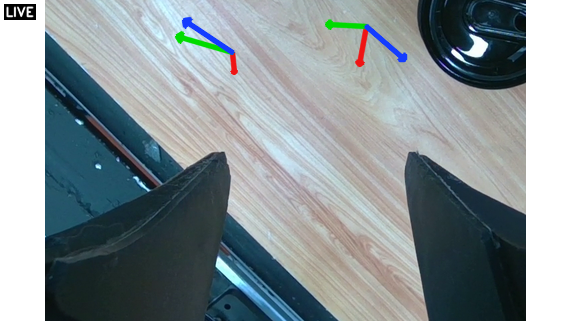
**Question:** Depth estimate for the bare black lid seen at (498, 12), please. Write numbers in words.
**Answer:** Twenty-seven centimetres

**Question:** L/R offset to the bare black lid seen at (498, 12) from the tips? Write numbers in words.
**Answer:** Eleven centimetres to the right

